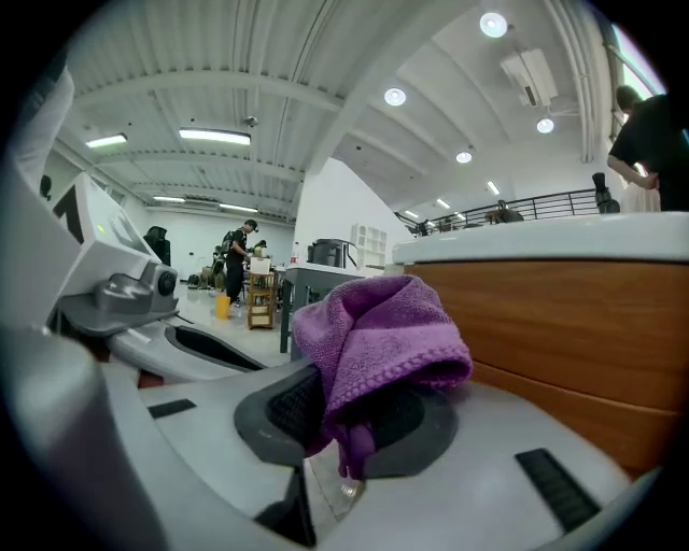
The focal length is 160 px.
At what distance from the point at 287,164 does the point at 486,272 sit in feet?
12.590

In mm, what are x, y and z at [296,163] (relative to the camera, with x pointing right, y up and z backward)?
(-1038, 2306, -2837)

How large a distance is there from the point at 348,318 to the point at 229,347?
0.085 meters

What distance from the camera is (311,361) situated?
8.9 cm

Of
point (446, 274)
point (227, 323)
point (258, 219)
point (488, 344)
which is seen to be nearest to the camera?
point (488, 344)

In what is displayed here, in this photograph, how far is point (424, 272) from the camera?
0.476ft

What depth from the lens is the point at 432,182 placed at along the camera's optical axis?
5059mm

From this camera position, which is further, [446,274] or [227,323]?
[227,323]

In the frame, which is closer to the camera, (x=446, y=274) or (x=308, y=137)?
(x=446, y=274)

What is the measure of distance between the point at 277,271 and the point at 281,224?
3.751 meters

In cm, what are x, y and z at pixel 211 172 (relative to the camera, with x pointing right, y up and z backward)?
(-321.2, 244.9, -277.7)

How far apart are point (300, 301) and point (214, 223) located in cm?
568.6

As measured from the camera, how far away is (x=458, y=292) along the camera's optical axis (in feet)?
0.374

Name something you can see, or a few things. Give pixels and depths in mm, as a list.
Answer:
- cloth (383, 335): 79 mm

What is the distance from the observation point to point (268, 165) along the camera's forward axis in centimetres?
281.8

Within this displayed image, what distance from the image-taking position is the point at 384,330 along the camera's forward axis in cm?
8.3

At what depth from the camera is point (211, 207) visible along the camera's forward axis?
160.89 inches

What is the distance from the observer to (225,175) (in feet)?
9.872
